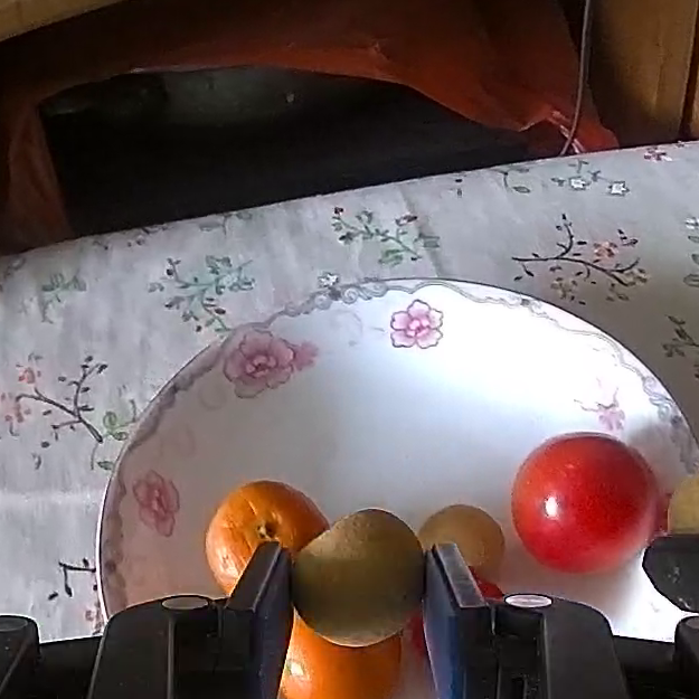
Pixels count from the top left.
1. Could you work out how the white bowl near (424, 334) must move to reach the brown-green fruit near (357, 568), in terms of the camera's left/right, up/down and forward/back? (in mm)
21 millimetres left / 46 millimetres down / 151 millimetres back
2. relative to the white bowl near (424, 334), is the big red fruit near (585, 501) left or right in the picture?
right
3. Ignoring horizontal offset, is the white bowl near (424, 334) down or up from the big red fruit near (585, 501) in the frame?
up
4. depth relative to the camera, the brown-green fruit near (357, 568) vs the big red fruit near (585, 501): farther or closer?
closer
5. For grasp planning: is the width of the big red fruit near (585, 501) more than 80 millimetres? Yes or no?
no
